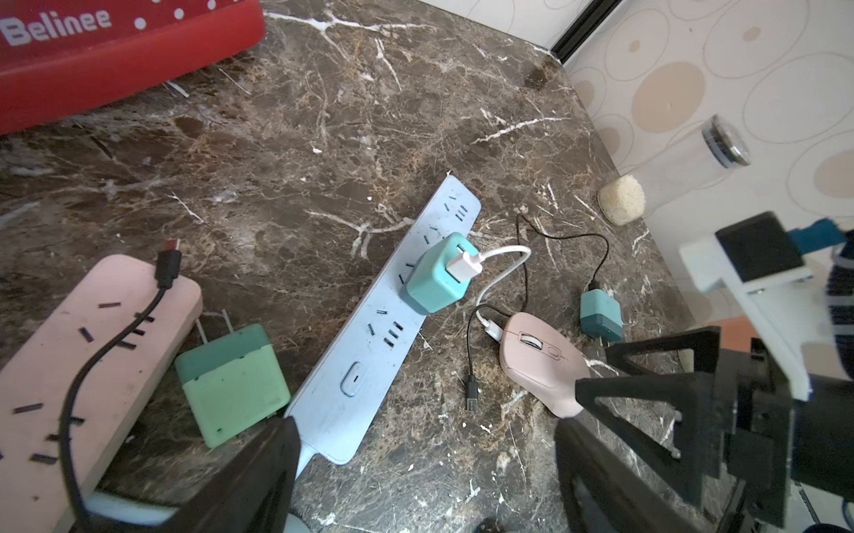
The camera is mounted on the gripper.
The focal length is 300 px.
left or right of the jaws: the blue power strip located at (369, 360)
left
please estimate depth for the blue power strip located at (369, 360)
around 187 millimeters
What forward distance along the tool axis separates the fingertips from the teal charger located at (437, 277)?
around 93 millimeters
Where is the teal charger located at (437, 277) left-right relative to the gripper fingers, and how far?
right: 8 millimeters
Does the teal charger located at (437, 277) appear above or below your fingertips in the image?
above
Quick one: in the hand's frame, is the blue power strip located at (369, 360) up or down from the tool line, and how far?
down: 46 millimeters
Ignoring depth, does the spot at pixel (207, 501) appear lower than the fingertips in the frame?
yes
